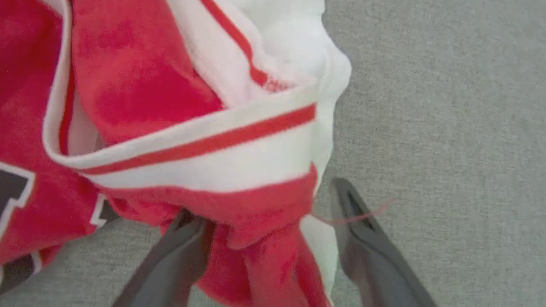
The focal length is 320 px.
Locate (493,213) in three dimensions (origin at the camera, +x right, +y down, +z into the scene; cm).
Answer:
(13.1, 3.6, 18.6)

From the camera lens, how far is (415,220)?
168mm

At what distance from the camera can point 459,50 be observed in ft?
0.696

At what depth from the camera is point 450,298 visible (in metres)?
0.164

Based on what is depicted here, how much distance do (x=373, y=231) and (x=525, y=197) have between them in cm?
17.6

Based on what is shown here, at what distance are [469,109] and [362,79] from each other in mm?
80

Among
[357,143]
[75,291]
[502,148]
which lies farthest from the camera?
[502,148]

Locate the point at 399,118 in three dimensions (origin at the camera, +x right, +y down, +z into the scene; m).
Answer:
(0.072, -0.020, 0.180)

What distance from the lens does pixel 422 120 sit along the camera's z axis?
18.5cm

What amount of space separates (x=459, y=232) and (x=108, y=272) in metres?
0.175

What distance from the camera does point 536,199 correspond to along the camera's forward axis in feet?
0.660

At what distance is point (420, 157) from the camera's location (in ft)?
0.584

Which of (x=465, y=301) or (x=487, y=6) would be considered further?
(x=487, y=6)

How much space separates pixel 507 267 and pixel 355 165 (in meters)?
0.113

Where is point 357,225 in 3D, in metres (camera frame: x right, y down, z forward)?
(0.023, 0.019, 0.085)

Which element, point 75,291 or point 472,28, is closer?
point 75,291

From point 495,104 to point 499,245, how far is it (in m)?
0.092

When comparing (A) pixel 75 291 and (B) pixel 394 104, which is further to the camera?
(B) pixel 394 104

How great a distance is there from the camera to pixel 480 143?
196 mm

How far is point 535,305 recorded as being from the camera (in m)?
0.183

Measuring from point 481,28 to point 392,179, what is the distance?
5.92 inches

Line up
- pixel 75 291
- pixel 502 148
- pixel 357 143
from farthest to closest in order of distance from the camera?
pixel 502 148 → pixel 357 143 → pixel 75 291

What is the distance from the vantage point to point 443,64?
0.666 feet
